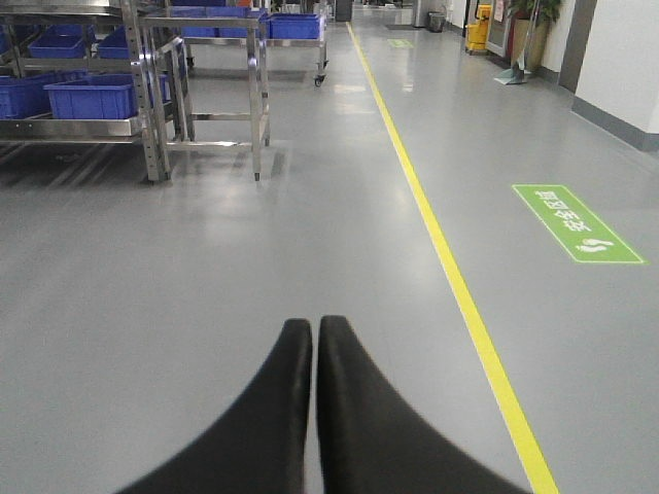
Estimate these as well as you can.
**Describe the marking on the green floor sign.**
White characters and a white footprint-like symbol

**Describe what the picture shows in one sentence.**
A wide indoor space with a smooth grey floor has a yellow line running along it, metal racks holding blue bins at the back left, a green floor sign on the right, and dark gripper fingers at the bottom.

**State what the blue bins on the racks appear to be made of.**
The blue bins appear to be made of plastic.

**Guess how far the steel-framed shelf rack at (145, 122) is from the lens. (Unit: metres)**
By my estimate, the steel-framed shelf rack at (145, 122) is 2.43 metres from the camera.

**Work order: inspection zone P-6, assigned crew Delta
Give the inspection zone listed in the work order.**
P-6

